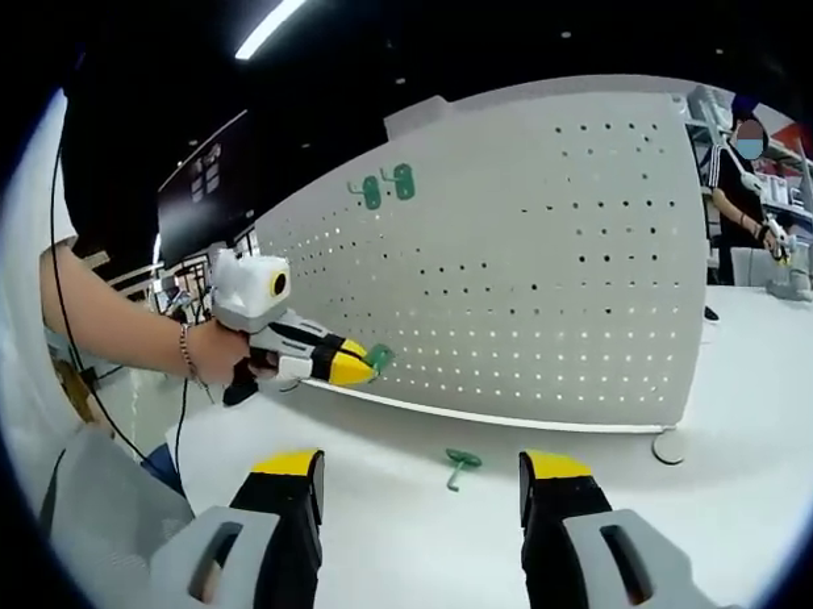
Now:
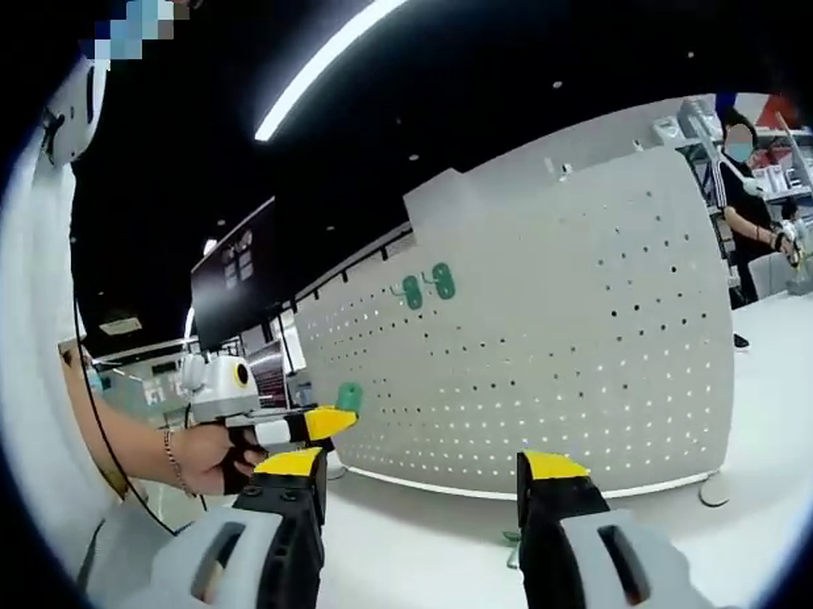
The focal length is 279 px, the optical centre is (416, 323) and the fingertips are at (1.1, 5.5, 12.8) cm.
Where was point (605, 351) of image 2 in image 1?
[568, 295]
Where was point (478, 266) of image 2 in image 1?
[443, 177]
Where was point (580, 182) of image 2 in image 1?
[563, 110]
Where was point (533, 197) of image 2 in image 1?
[512, 115]
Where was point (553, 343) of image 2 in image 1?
[512, 277]
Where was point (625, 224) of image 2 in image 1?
[606, 171]
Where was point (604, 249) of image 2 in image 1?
[579, 188]
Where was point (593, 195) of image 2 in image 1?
[577, 130]
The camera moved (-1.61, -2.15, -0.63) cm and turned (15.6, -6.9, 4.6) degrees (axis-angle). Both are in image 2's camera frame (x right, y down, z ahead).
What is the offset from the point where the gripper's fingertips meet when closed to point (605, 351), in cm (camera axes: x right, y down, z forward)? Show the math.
Same point in image 1: (568, 295)
Lens distortion: too large to triangulate
Depth by eye ≈ 23.5 cm
Right of the camera ≈ 19.2 cm
Down from the camera ≈ 2.9 cm
From the fingertips = (right, down, depth) − fingertips = (19.2, 2.9, 23.5) − (1.1, 5.5, 12.8) = (18.1, -2.6, 10.7) cm
Between the fingers? no
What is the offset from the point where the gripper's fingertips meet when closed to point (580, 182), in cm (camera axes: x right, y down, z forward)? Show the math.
Same point in image 1: (563, 110)
Lens distortion: too large to triangulate
Depth by eye ≈ 22.0 cm
Right of the camera ≈ 16.6 cm
Down from the camera ≈ -14.3 cm
From the fingertips = (right, down, depth) − fingertips = (16.6, -14.3, 22.0) − (1.1, 5.5, 12.8) = (15.5, -19.8, 9.2) cm
Between the fingers? no
